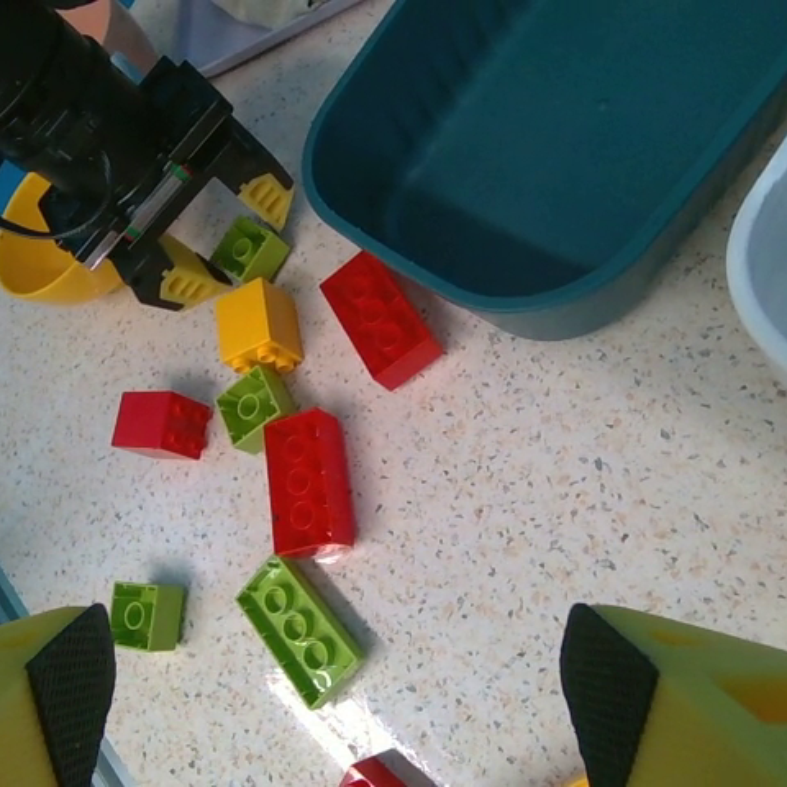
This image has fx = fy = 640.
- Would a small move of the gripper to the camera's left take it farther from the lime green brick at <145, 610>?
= no
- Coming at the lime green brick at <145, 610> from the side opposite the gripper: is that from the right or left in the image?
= left
